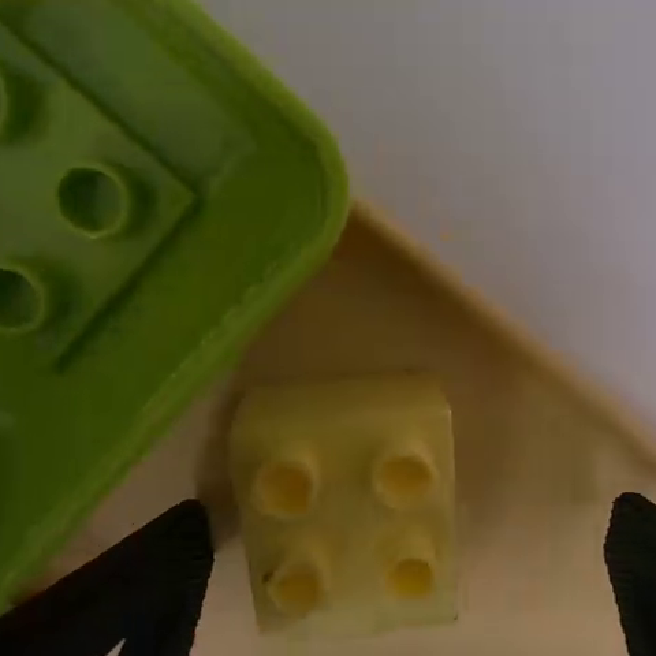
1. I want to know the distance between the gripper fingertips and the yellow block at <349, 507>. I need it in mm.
19 millimeters
